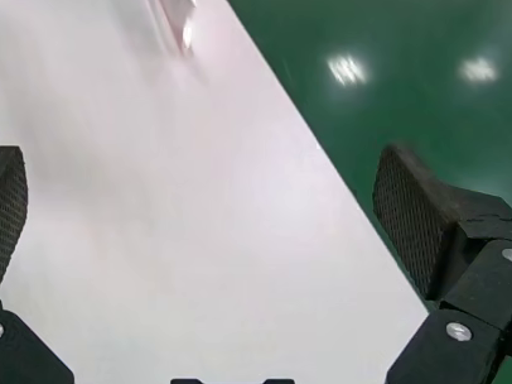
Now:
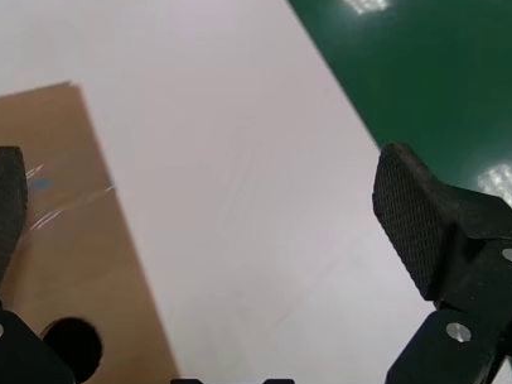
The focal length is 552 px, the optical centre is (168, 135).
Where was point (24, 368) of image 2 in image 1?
on the gripper
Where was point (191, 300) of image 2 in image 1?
out of view
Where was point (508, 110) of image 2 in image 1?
out of view
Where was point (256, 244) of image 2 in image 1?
out of view
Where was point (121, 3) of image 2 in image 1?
[260, 323]
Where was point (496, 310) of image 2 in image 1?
on the gripper
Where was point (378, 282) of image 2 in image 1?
out of view
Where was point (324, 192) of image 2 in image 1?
out of view
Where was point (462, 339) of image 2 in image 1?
on the gripper
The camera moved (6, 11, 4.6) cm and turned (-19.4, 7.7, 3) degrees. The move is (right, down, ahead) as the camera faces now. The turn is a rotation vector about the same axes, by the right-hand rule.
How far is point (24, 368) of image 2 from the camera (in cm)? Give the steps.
Match in image 1: it moves with the camera, so can't triangulate
Depth by eye ≈ 7.5 cm
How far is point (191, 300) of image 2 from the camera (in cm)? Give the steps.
Match in image 1: out of view, so can't triangulate
Depth by eye ≈ 38.9 cm
